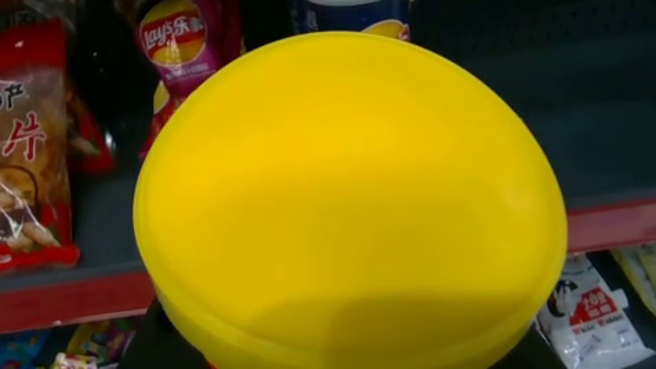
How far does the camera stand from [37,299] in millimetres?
362

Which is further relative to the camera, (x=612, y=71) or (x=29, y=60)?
(x=612, y=71)

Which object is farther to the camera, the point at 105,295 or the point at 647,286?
the point at 647,286

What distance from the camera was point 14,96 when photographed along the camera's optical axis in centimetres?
41.8

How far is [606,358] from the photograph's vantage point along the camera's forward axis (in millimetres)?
694

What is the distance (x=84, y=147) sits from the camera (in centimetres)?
48.5

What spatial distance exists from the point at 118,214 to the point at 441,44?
1.464 feet

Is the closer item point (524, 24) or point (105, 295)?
point (105, 295)

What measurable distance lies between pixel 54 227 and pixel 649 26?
0.750 m

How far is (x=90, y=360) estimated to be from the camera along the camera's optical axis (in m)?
0.711

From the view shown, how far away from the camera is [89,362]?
27.87 inches

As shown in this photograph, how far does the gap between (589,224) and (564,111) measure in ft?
0.595

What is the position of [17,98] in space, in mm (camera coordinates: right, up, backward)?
(-302, 84, -417)

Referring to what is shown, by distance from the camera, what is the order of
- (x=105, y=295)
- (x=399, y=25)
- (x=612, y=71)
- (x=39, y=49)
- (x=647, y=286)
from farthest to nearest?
(x=647, y=286)
(x=612, y=71)
(x=39, y=49)
(x=105, y=295)
(x=399, y=25)

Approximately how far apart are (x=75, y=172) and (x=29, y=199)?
0.379 feet

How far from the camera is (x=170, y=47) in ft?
1.510

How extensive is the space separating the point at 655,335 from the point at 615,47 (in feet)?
1.486

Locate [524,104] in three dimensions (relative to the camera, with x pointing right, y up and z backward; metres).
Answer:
(0.219, 0.089, -0.534)

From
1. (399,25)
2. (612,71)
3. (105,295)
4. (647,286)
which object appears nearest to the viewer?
(399,25)

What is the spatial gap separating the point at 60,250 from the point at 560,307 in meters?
0.709

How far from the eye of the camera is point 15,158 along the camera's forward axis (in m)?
0.391

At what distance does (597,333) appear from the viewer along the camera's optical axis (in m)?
0.714

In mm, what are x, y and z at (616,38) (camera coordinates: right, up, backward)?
(370, 187, -628)
